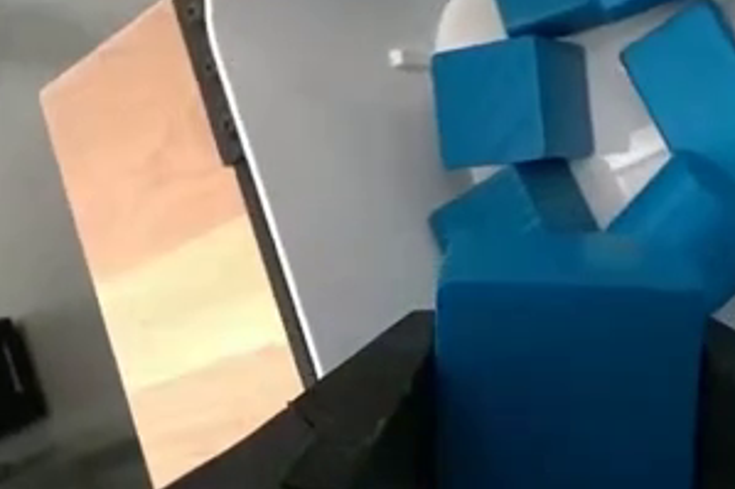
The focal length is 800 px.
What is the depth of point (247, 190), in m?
0.275
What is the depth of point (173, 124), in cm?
30.4
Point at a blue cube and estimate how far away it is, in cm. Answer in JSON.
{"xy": [564, 369], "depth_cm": 9.0}
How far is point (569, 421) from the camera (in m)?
0.091
